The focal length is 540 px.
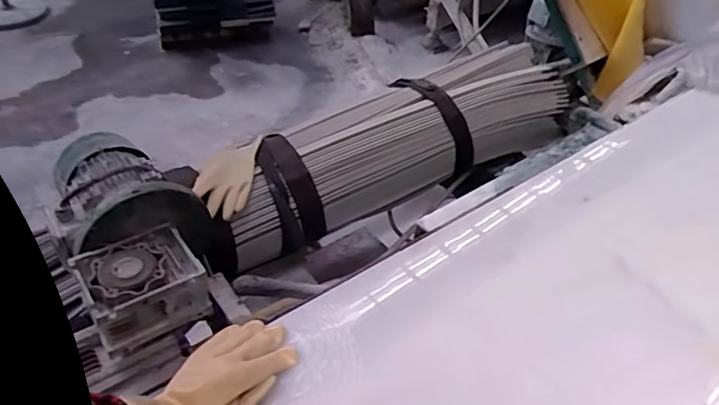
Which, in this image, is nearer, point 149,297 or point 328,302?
point 149,297

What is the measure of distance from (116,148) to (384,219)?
111.0 centimetres

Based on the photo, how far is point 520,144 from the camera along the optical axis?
1.262 m

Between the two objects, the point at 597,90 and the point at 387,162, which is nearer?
the point at 387,162

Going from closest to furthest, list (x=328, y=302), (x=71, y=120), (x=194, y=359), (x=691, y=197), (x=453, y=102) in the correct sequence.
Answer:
(x=194, y=359)
(x=328, y=302)
(x=691, y=197)
(x=453, y=102)
(x=71, y=120)

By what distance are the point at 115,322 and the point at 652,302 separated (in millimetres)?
749

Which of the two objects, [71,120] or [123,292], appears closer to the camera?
[123,292]

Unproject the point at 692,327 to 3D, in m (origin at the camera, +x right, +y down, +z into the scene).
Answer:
(0.481, 0.181, 0.777)

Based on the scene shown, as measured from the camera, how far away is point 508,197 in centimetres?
95.4

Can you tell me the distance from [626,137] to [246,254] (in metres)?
0.791

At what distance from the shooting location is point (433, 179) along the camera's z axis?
1.197m

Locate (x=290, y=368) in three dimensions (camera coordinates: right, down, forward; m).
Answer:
(-0.087, 0.208, 0.673)

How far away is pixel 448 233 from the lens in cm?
89.1

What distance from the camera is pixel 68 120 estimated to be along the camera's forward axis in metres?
2.492

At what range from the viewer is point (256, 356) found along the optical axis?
673 millimetres

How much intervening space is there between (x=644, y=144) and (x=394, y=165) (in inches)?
19.48

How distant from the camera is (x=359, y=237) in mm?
1384

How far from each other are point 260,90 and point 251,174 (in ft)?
5.501

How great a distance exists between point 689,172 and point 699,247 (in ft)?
0.647

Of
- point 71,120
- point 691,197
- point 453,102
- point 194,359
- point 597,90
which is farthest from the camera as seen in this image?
point 71,120

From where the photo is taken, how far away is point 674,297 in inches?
31.89

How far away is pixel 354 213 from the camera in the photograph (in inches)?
44.94

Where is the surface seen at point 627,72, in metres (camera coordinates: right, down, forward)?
(0.676, -0.329, 1.361)
